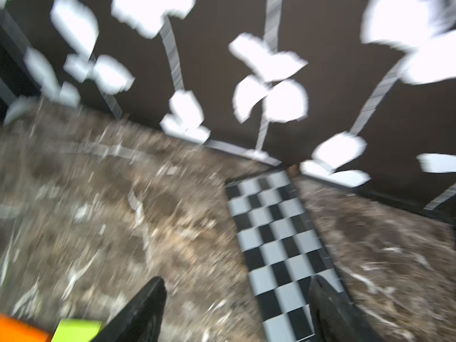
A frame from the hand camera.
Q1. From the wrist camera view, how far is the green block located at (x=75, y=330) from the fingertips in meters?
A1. 0.322

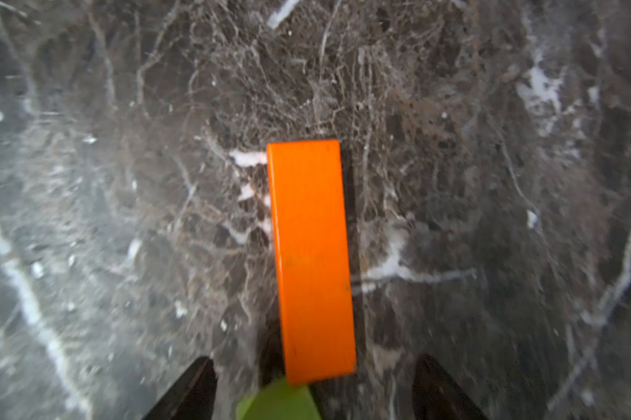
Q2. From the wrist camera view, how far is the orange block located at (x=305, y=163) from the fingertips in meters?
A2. 0.068

